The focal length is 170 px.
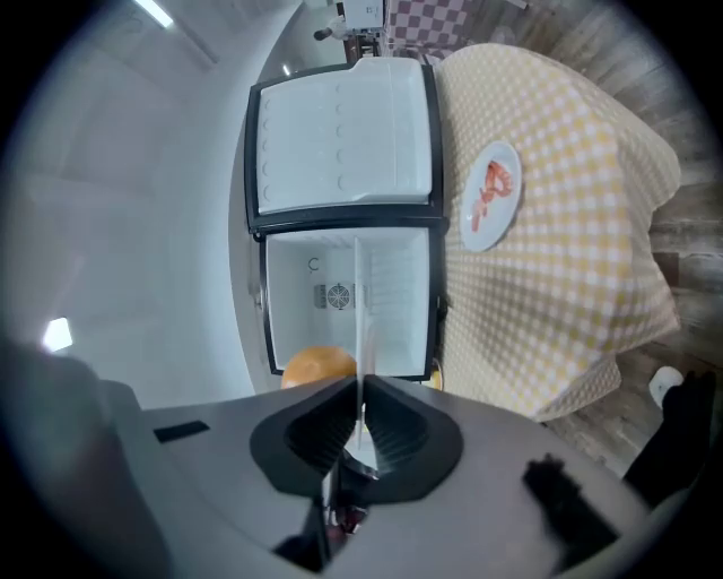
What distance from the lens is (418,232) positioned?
0.396 m

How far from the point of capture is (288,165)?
31.5 centimetres

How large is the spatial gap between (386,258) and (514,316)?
461mm

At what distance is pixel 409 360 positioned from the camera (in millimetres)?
465

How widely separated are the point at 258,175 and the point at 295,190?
11.5 centimetres

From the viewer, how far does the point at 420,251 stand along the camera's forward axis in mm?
411

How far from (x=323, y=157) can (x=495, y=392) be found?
1.717 ft

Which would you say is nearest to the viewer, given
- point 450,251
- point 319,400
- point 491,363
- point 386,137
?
point 319,400

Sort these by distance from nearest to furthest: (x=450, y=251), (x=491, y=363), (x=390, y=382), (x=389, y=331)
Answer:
(x=390, y=382) → (x=491, y=363) → (x=450, y=251) → (x=389, y=331)

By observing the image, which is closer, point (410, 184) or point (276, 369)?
point (410, 184)

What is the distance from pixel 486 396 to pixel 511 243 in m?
0.232

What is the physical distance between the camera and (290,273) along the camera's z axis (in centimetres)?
51.9

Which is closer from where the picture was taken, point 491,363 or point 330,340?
point 491,363

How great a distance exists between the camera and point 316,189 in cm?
32.6

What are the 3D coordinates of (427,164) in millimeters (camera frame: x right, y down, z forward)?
(119, -225, 261)

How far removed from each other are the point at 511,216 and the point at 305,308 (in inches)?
24.38

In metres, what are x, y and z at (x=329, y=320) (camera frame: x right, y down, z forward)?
(-0.122, 0.122, 0.622)

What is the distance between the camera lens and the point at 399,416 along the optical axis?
0.229ft

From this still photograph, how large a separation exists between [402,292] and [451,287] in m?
0.240

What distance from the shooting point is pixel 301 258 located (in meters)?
0.573

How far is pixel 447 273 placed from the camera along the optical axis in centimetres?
38.4

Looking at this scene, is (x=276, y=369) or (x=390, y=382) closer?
(x=390, y=382)

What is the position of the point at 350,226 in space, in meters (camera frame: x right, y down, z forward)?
(-0.026, -0.136, 0.368)
